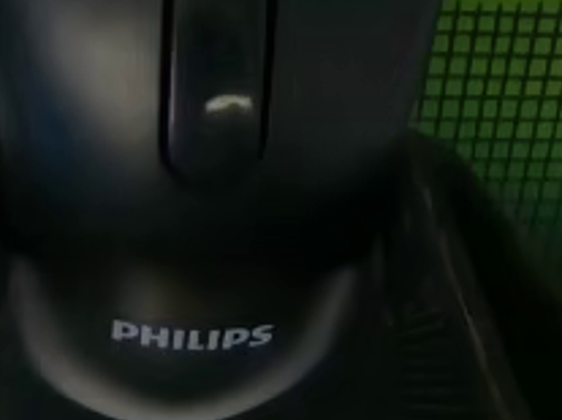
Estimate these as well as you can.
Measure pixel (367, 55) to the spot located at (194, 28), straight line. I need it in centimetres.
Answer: 2.0
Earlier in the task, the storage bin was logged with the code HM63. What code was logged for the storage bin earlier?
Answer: The storage bin was logged with the code HM63.
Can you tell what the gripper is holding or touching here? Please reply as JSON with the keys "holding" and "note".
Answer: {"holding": null, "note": "No gripper fingers can be clearly made out, so a grasp can't be confirmed."}
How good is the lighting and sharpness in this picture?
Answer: The picture is dim and rather soft, with much of the scene lost in deep shadow.
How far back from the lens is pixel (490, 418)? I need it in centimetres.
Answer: 8.5
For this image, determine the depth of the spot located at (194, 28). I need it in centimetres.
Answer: 9.3
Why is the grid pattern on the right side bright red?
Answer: The grid pattern on the right isn't red; it's green with dark lines.
